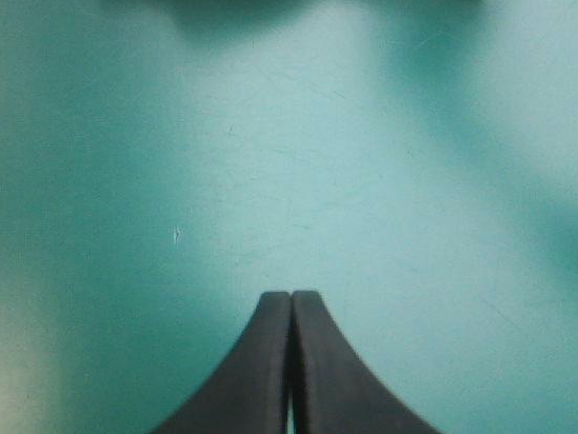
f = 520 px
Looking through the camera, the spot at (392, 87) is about 0.32 meters away.
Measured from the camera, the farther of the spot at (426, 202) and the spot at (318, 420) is the spot at (426, 202).
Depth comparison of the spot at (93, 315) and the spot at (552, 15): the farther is the spot at (552, 15).
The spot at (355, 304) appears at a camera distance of 0.30 meters.
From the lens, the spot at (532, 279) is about 0.31 meters away.
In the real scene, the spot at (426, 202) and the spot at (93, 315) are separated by 0.20 meters, point to point.
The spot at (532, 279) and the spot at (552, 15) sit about 0.18 meters from each other.
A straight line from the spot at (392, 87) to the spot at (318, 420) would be 0.28 meters long.
